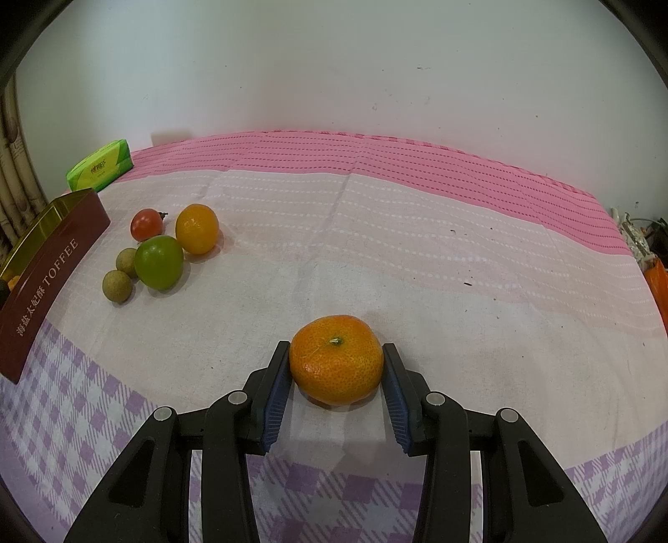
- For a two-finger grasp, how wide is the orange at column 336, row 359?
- 3.9 cm
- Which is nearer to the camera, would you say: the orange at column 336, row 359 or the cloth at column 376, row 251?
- the orange
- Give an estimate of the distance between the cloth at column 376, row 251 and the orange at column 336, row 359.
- 10.1 cm
